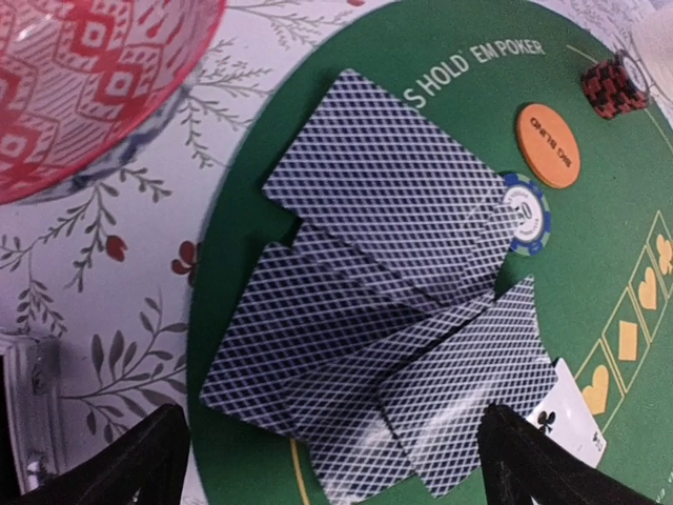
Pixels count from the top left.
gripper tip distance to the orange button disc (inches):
7
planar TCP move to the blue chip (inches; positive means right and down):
+4, -2
